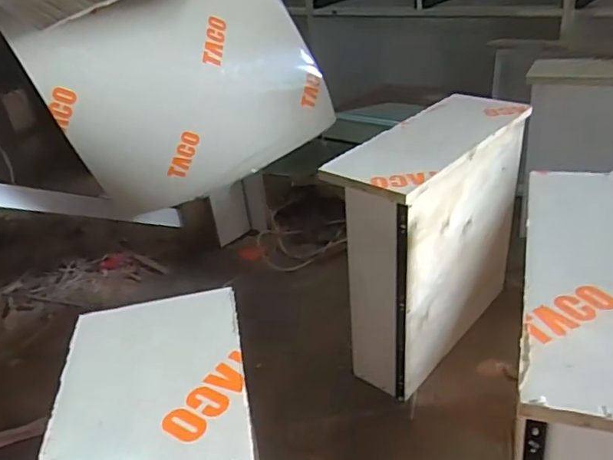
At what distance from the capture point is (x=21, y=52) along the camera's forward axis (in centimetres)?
102.1

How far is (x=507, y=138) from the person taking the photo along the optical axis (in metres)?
1.09

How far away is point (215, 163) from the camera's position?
132.5 cm

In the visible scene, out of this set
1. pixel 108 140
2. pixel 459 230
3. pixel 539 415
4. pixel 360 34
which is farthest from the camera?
pixel 360 34

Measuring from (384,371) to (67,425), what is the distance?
685 mm

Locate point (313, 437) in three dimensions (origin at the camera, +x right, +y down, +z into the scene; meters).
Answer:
(0.013, 0.384, 1.003)

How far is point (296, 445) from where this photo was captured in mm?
985

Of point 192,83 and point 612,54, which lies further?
point 612,54

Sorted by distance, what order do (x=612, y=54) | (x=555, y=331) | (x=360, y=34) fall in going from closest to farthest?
(x=555, y=331), (x=612, y=54), (x=360, y=34)

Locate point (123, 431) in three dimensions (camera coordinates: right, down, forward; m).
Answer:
(-0.160, 0.176, 0.475)

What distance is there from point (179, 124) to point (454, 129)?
0.61 m

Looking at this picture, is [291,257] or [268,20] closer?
[268,20]

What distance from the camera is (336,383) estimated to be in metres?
1.12

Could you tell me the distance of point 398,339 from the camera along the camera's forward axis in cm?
98.4

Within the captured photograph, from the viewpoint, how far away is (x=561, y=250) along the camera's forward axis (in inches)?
25.01

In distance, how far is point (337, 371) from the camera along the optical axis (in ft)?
3.77

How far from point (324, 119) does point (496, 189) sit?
53.6cm

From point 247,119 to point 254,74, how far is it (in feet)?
0.37

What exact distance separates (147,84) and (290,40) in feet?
1.35

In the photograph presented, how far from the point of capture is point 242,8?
127.4cm

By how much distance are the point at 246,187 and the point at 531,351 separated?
49.75 inches

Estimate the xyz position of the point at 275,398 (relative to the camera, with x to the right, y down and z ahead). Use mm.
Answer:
(-62, 342, 1101)

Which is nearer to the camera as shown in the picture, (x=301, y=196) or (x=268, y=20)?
(x=268, y=20)
